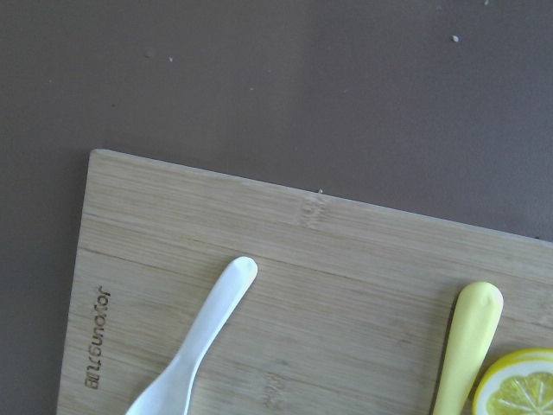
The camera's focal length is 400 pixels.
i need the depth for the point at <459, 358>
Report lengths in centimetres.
That's 20.5 centimetres.
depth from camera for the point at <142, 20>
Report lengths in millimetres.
Approximately 250 millimetres.
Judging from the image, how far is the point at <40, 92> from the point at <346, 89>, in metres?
They're about 0.204 metres apart.
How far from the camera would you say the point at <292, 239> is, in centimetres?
Close to 22.6 centimetres.
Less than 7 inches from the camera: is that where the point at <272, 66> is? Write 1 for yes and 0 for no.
0
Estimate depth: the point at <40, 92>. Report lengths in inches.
It's roughly 10.6 inches from the lens.
